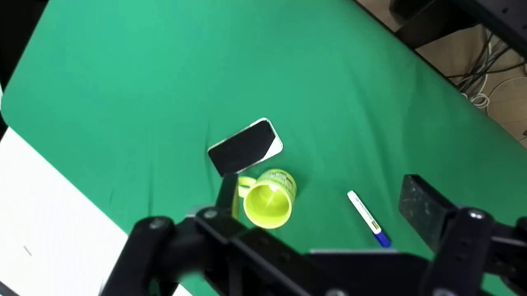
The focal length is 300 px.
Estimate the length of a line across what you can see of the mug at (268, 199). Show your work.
True size ≈ 10.1 cm
Opposite edges: (243, 206), (296, 193)
Apparent size = √((296 − 243)² + (206 − 193)²) = 55 px
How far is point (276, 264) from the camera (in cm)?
8.2
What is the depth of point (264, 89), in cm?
58.5
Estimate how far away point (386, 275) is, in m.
0.087
